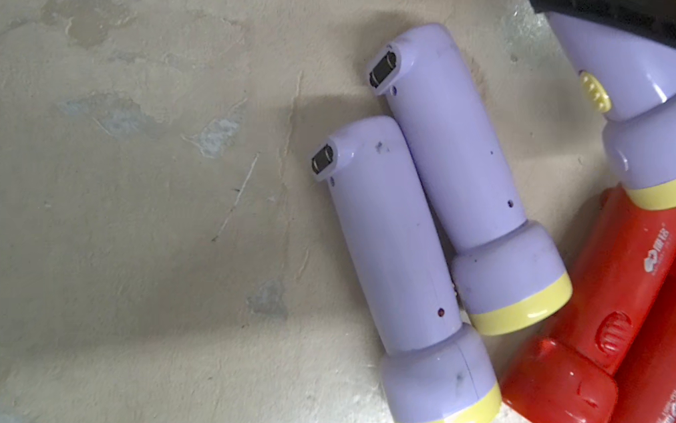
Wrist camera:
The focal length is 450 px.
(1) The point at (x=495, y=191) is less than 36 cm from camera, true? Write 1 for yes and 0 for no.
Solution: 1
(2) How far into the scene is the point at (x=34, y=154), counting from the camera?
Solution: Approximately 19.7 cm.
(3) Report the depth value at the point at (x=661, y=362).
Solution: Approximately 17.2 cm.
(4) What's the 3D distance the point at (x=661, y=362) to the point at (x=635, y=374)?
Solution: Approximately 1.2 cm.
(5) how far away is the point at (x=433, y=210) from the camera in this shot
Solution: Approximately 19.1 cm.
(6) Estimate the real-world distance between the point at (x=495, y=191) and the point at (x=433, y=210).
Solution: Approximately 3.1 cm.
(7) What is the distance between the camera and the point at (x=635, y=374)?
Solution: Approximately 17.5 cm.
